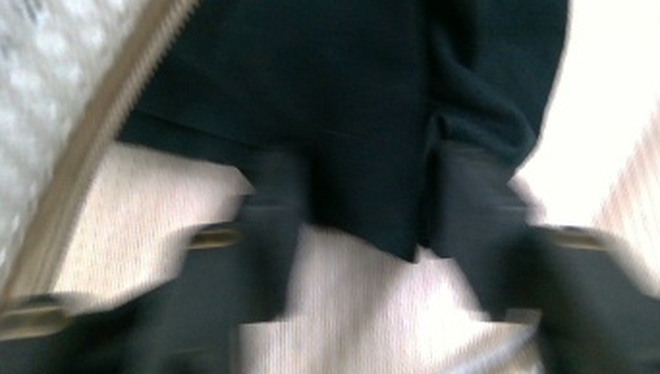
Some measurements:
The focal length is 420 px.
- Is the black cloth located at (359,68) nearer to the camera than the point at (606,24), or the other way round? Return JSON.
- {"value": "black cloth located at (359,68)"}
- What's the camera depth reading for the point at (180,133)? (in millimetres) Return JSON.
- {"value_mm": 129}
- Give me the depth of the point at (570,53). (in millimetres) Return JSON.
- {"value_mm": 146}
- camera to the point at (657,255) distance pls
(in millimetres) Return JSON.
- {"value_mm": 116}
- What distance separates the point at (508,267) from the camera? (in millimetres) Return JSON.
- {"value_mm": 76}
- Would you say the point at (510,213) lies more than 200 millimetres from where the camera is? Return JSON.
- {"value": false}
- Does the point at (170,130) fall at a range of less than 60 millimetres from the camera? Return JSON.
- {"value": false}
